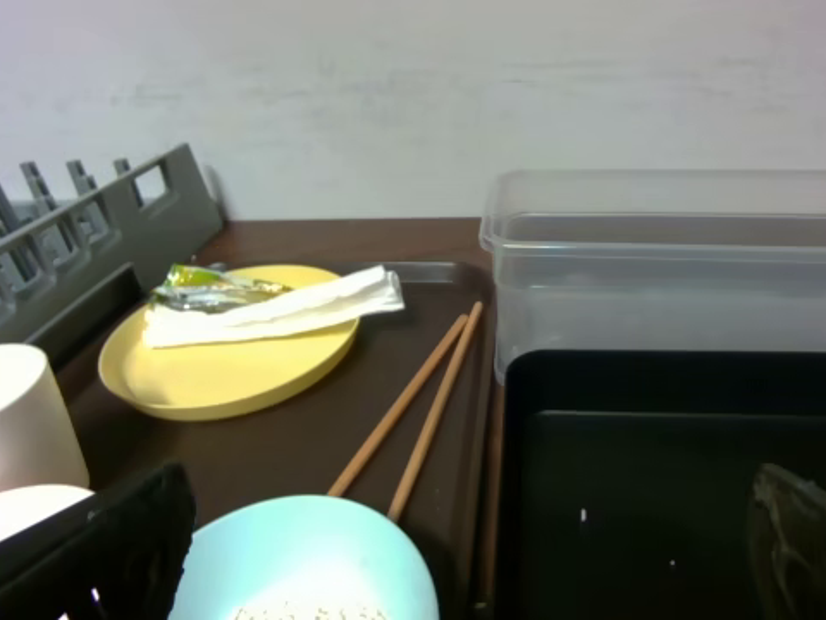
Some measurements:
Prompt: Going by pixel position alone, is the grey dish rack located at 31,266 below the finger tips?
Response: Nope.

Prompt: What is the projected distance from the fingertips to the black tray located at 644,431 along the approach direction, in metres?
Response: Approx. 0.198 metres.

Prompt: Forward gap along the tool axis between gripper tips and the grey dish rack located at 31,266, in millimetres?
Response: The grey dish rack located at 31,266: 299 millimetres.

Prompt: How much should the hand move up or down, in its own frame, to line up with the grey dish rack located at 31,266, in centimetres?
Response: For the arm to point straight at the grey dish rack located at 31,266, its up/down shift in the tool frame is 6.6 centimetres down.

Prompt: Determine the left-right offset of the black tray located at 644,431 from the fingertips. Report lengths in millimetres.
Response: 107 millimetres right.

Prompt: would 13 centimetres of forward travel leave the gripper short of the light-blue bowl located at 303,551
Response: nope

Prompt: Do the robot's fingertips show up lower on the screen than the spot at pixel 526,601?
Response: Nope.

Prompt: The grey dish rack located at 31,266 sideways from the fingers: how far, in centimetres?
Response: 31.0 centimetres left or so.

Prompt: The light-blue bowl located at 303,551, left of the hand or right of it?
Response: The answer is left.

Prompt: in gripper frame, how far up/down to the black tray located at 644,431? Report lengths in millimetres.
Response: For the arm to point straight at the black tray located at 644,431, its up/down shift in gripper coordinates is 132 millimetres down.

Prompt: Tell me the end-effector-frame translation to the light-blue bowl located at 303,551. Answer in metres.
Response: Move the gripper 0.067 metres left, 0.120 metres down and 0.099 metres forward.

